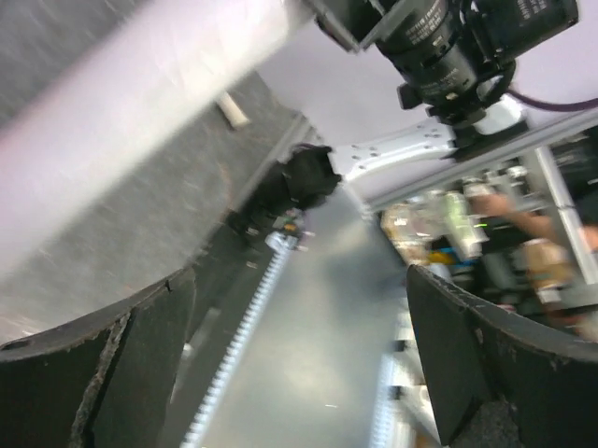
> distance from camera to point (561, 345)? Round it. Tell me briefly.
Somewhere near 7 cm.
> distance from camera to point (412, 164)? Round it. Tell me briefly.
It's roughly 86 cm from the lens.
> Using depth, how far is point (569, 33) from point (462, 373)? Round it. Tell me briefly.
The distance is about 77 cm.
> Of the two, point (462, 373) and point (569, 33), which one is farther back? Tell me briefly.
Point (569, 33), by depth.
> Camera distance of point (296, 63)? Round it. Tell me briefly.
Roughly 77 cm.
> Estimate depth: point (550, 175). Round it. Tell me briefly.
84 cm.
